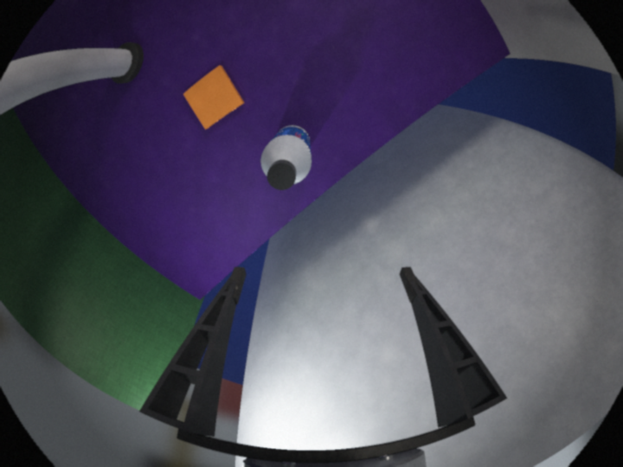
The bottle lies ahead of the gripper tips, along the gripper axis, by 14 centimetres.
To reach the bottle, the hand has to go left.
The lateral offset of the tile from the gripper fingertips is 18 centimetres to the left.
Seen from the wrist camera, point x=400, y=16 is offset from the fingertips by 14 centimetres to the right.
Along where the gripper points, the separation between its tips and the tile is 27 centimetres.
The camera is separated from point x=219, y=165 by 38 centimetres.
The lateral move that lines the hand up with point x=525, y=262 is 36 centimetres to the right.
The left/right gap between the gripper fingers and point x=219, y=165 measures 19 centimetres to the left.
